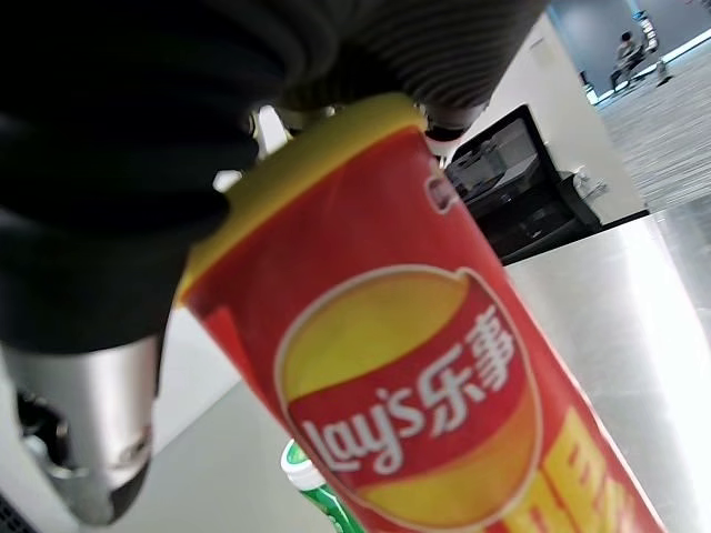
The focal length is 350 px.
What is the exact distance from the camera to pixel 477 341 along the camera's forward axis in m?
0.07

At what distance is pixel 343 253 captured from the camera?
69mm

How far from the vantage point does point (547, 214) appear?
1.24 meters

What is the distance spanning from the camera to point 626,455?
0.866 ft

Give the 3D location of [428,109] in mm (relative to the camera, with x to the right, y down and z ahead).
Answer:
(23, -44, 89)

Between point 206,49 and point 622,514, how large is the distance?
12.6 cm

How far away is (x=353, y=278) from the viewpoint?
7.0cm

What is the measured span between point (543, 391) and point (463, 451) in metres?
0.02

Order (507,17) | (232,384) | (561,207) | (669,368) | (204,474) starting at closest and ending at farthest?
(507,17) → (669,368) → (204,474) → (232,384) → (561,207)

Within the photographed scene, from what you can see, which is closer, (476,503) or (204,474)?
(476,503)

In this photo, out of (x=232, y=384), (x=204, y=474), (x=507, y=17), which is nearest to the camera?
(x=507, y=17)

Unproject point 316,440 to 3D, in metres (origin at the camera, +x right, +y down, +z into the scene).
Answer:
(-0.005, 0.035, 0.077)

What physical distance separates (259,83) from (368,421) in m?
0.06

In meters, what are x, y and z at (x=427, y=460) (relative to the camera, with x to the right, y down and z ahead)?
(0.018, 0.037, 0.073)

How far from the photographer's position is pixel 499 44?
0.07 m

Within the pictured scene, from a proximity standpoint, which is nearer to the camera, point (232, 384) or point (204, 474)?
point (204, 474)

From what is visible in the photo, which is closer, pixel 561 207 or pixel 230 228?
pixel 230 228

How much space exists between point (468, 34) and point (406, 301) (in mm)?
50

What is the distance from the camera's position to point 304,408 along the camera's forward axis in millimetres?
75

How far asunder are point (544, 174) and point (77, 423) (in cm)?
142.3

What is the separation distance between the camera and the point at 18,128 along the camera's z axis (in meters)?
0.04

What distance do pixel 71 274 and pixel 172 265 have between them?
13 millimetres

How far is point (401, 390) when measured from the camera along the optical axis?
71 millimetres
